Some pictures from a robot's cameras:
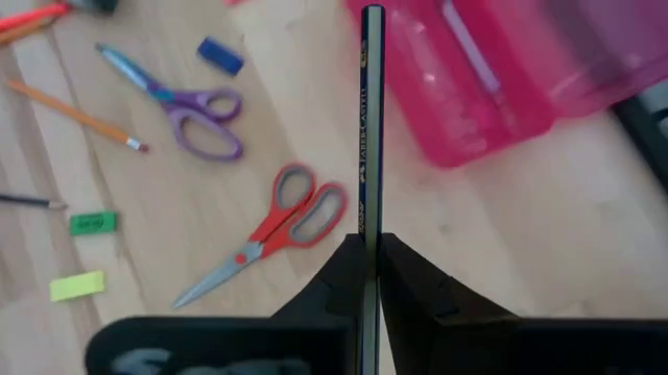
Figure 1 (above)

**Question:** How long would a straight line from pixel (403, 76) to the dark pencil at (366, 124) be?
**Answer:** The distance is about 7 inches.

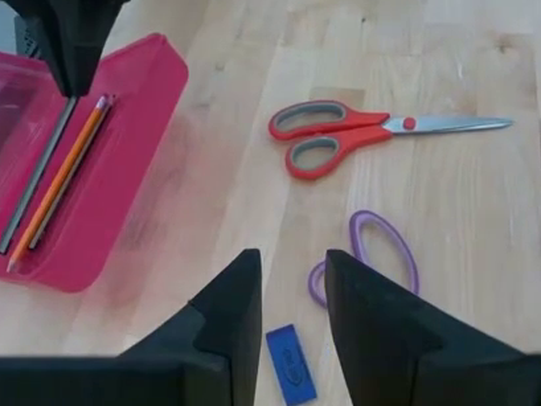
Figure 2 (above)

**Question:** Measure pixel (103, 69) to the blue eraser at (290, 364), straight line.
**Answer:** roughly 12 inches

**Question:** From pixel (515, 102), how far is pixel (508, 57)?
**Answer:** The distance is about 2 inches.

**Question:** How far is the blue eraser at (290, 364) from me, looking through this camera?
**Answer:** Roughly 11 inches.

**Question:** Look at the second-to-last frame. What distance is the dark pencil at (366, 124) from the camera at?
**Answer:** Roughly 4 inches.

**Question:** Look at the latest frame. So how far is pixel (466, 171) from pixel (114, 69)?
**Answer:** Straight line: 13 inches.

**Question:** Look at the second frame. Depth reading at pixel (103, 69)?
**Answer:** About 16 inches.

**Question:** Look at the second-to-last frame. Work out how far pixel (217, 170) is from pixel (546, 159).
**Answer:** That's roughly 13 inches.

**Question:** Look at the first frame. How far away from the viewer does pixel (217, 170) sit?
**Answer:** Maybe 13 inches.

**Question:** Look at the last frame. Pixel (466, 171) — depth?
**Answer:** Pixel (466, 171) sits about 13 inches away.

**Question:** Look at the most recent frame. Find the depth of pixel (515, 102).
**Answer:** The depth is 14 inches.

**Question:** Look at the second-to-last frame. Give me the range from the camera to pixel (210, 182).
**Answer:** 13 inches or so.

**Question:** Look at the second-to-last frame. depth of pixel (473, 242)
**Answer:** Estimated at 12 inches.

